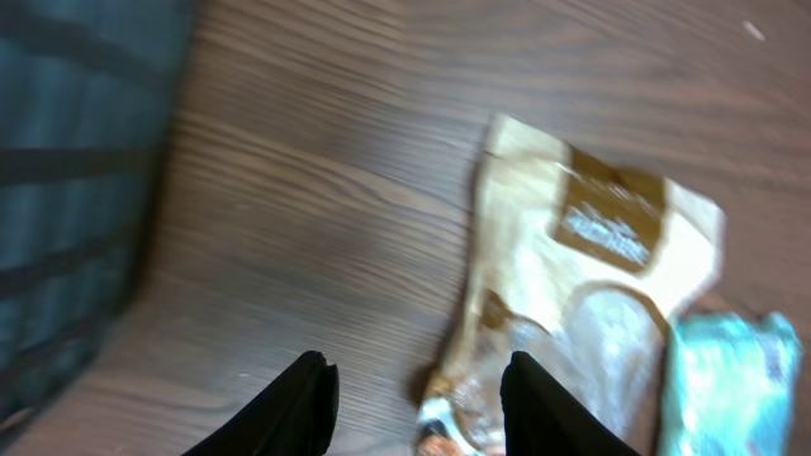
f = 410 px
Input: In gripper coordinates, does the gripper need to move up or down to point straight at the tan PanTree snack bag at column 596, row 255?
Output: Down.
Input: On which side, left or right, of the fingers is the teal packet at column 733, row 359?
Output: Right.
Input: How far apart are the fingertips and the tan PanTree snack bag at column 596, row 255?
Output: 7.0 inches.
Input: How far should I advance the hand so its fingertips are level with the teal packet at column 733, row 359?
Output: 4.8 inches.
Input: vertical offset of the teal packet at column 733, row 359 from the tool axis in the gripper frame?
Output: 4.4 inches down.
